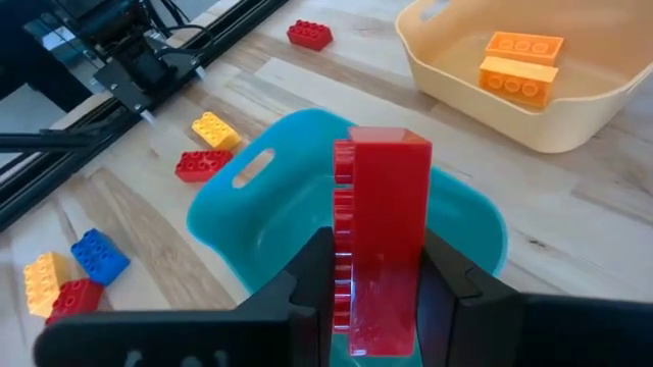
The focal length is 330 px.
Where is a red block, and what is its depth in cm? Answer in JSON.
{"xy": [382, 158], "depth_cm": 8.3}
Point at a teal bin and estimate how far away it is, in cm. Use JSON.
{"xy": [257, 219], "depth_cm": 30.9}
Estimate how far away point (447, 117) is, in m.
0.341
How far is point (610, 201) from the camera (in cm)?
25.2
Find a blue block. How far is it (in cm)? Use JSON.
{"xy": [103, 261], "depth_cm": 33.1}
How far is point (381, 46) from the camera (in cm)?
44.0
